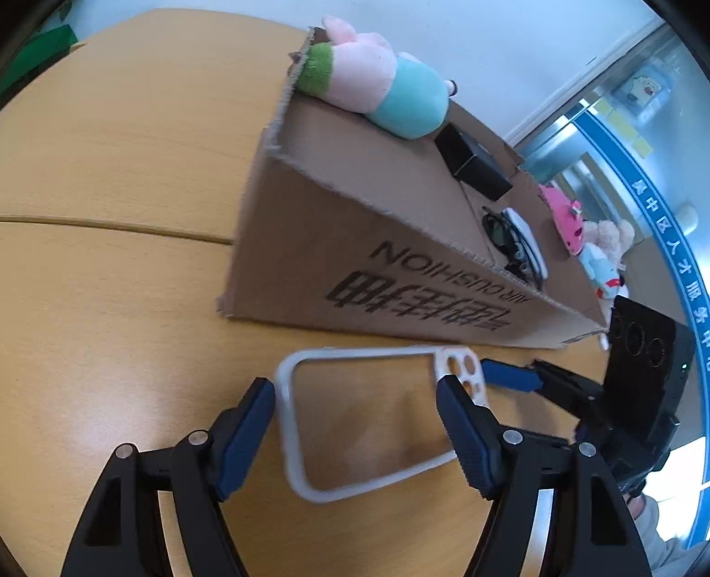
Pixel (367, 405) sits 5.8 in from the camera.
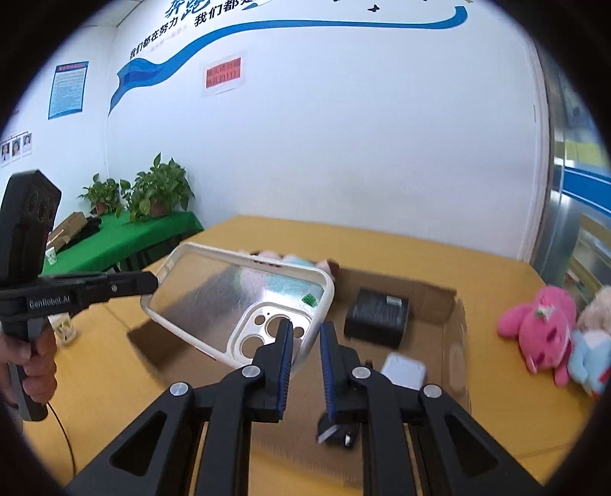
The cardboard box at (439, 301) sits 15.1 in from the camera.
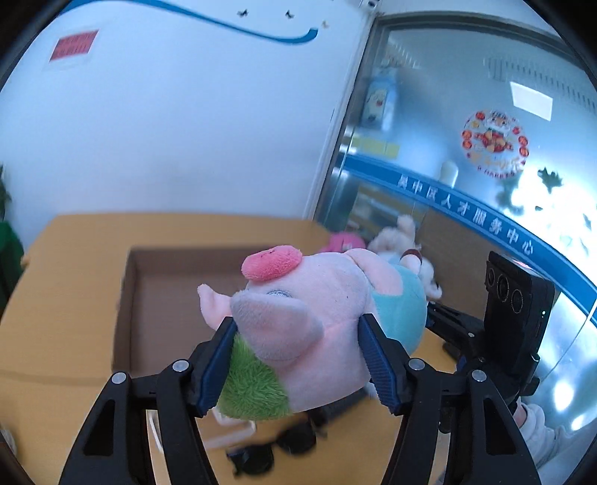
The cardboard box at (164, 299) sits 18.0 in from the camera.
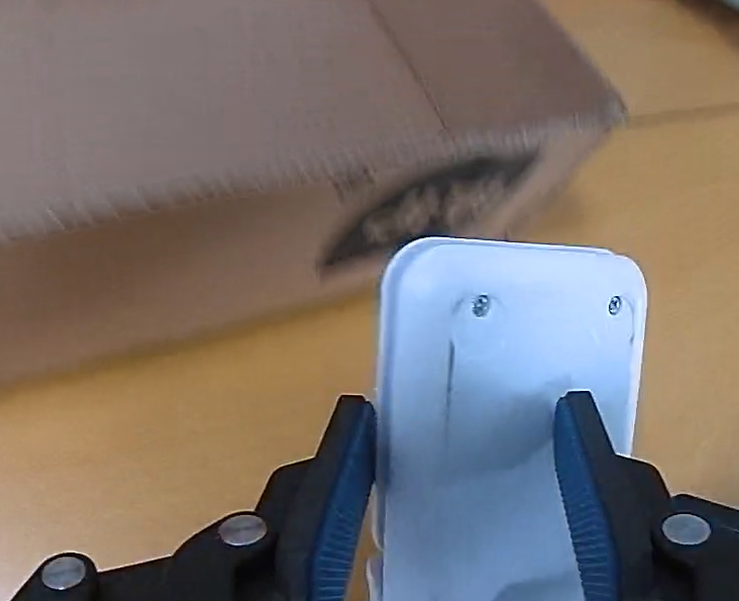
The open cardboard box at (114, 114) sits 9.4 in from the camera.
